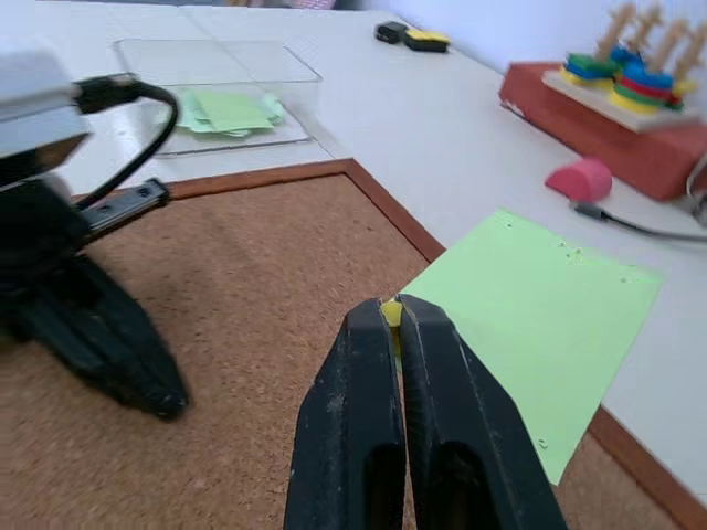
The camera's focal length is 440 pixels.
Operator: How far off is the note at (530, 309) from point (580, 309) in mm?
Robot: 16 millimeters
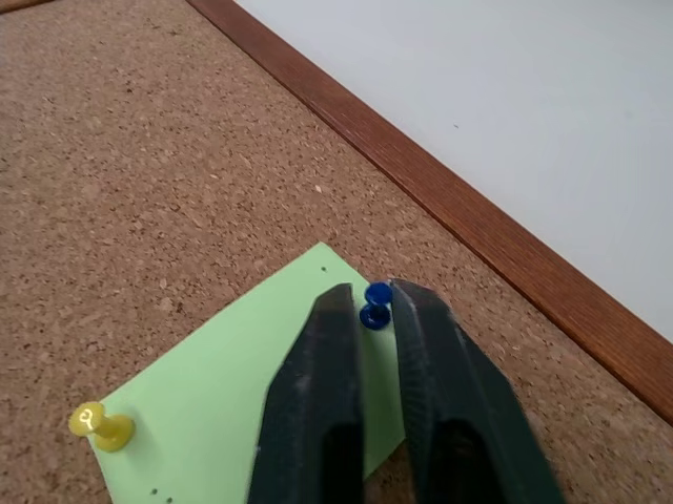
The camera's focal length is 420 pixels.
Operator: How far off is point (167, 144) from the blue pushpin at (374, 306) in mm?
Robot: 99 millimeters
